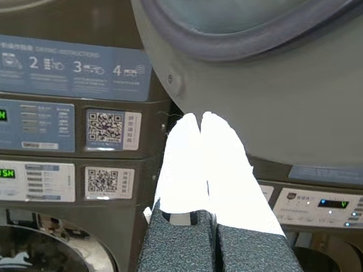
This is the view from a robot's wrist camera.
How about the QR sticker near (111, 129), does it exceed 10 inches across?
no

